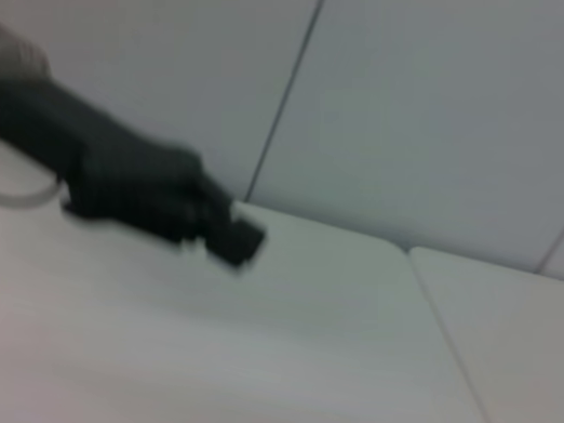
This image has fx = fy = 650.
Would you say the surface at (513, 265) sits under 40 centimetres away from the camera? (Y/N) N
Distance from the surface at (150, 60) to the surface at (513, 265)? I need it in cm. 48.1
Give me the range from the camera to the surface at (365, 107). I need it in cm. 66.2
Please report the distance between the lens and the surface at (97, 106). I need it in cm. 64.6
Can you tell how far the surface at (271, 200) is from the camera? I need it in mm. 717
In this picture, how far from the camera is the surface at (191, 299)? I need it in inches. 21.1
